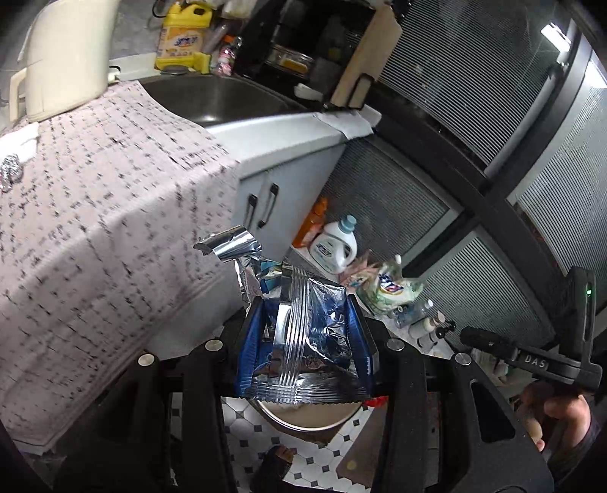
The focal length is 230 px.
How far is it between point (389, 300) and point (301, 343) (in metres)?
0.81

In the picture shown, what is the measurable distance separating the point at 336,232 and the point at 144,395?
0.82m

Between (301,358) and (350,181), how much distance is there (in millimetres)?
804

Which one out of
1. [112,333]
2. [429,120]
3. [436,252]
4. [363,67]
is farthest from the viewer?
[436,252]

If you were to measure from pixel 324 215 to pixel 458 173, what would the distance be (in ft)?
1.70

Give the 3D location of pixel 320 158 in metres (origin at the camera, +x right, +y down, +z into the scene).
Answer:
(0.042, -0.203, 0.532)

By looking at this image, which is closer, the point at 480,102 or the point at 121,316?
the point at 121,316

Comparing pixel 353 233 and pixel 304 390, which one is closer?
pixel 304 390

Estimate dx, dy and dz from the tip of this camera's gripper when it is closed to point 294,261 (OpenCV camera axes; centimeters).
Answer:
(-3.5, 4.2, 87.3)

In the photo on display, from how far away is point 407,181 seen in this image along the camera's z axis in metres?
0.71

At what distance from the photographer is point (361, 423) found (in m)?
0.90

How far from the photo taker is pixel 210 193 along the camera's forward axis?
267 mm

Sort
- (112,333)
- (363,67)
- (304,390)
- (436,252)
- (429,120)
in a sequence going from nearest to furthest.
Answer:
(304,390) → (112,333) → (363,67) → (429,120) → (436,252)

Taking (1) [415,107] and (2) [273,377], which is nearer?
(2) [273,377]

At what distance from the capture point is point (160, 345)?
1.607ft

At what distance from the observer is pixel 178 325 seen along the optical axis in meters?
0.51

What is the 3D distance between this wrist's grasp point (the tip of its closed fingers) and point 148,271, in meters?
0.23

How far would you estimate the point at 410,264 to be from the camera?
2.775 feet

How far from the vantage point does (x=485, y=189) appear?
0.55 metres

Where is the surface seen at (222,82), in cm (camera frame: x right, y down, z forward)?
(-23.3, -46.2, 52.3)

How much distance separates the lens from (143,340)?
31.8cm

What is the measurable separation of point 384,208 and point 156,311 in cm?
76.3

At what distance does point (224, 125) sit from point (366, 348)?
0.36m

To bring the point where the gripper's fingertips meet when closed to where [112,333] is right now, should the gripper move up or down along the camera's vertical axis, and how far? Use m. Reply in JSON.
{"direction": "down", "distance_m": 0.095}

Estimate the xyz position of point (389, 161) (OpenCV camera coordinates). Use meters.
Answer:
(0.287, -0.273, 0.709)

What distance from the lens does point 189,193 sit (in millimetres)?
233

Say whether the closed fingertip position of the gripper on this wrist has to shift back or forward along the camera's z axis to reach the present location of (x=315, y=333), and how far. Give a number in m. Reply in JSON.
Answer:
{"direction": "back", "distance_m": 0.029}
